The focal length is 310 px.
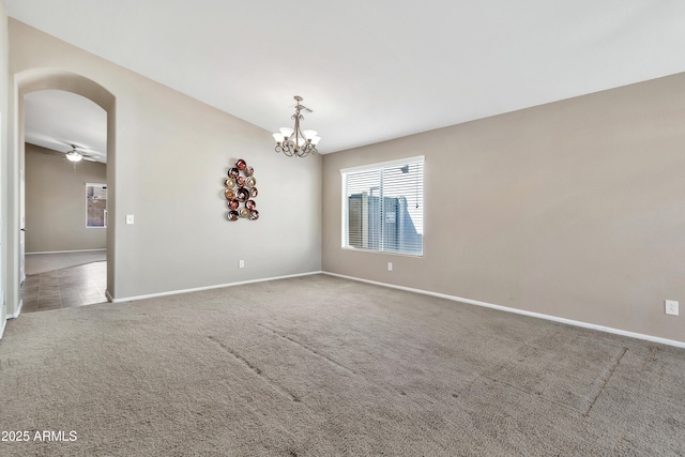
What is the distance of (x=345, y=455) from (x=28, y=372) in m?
2.34

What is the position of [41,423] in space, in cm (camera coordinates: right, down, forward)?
(-161, 104, 166)

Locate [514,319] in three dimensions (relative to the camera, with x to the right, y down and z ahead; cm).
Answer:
(194, 103, 352)

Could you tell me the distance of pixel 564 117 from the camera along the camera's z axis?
3398 millimetres

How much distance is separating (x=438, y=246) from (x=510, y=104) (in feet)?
6.57

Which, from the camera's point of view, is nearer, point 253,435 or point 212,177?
point 253,435

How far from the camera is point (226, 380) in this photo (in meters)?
2.13

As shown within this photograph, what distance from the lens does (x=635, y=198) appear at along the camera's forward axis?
3.01 meters

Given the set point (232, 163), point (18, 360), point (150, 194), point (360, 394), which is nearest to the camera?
point (360, 394)

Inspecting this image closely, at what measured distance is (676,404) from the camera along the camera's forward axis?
1.90m

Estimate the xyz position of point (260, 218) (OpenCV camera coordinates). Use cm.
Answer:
(-143, -17, 542)

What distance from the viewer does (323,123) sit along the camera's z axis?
4.80 meters

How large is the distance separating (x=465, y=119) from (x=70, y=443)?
4643mm

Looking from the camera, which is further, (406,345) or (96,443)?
(406,345)

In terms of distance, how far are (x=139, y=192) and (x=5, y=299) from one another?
5.65 ft

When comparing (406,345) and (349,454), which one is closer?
(349,454)

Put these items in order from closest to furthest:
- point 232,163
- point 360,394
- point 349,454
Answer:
point 349,454
point 360,394
point 232,163

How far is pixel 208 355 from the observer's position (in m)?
2.51

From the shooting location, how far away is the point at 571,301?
3.38 meters

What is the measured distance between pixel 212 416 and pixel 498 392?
5.74 feet

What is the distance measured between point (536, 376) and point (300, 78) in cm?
368

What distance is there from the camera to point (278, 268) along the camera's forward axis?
572 cm

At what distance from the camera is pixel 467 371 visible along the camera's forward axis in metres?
2.28
